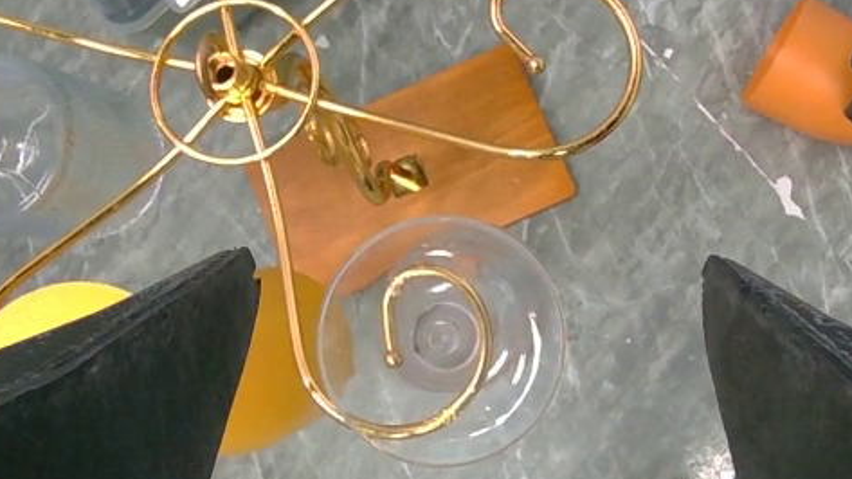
Q: In this wrist-cam shot, is the gold rack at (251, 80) on the left or the right side of the fingers? Use a full sentence.
A: Relative to my fingers, the gold rack is on my left.
Q: If the gripper moves 5cm in the direction it points, is it still short of the gold rack, or not?
A: Yes.
